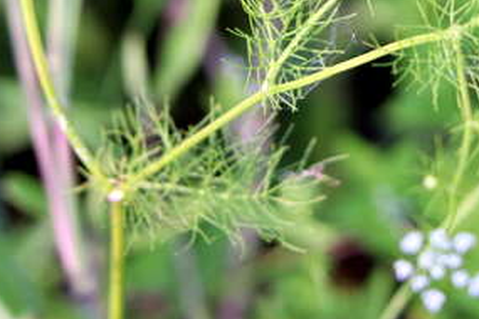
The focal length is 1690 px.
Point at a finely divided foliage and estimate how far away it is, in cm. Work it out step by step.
Position in the image: (202, 182)
Opposite edges: (100, 158), (311, 203)
Size in the image = sqrt((311 - 100)^2 + (203 - 158)^2) = 216 px
Real size ≈ 4.5 cm
Distance from the camera = focal length * real size / size in the image = 1690 * 4.5 / 216 = 35.2 cm
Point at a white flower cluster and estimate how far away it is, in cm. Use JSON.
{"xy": [439, 266], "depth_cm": 32.9}
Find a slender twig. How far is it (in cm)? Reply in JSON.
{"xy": [377, 56], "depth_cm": 29.1}
